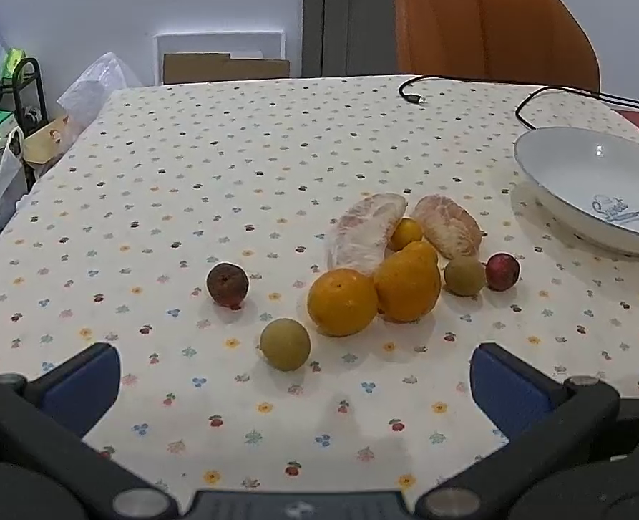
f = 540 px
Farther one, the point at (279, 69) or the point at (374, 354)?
the point at (279, 69)
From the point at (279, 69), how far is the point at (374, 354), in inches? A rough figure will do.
65 inches
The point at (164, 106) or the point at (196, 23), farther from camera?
the point at (196, 23)
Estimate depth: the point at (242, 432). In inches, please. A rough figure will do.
10 inches
